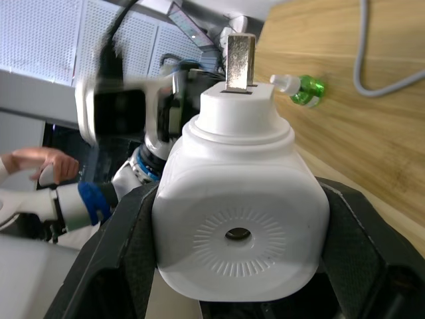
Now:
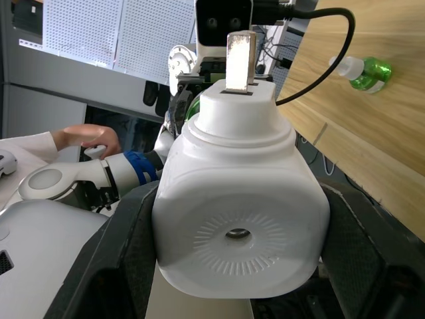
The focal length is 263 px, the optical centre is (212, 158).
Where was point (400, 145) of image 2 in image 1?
[334, 153]
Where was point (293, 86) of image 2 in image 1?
hidden
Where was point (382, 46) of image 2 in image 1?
[316, 66]
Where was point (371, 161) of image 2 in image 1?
[312, 169]
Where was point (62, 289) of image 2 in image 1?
on the gripper
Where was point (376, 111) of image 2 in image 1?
[314, 124]
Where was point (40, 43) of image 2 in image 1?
out of view
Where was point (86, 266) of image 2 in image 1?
on the gripper
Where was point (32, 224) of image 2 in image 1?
out of view
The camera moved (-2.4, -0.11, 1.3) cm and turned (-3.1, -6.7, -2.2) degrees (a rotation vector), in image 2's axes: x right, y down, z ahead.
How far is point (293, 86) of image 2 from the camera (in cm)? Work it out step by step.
Match in image 1: hidden, so can't triangulate
Depth ≈ 57.6 cm
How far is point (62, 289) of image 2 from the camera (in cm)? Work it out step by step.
Match in image 1: it moves with the camera, so can't triangulate
Depth ≈ 5.8 cm
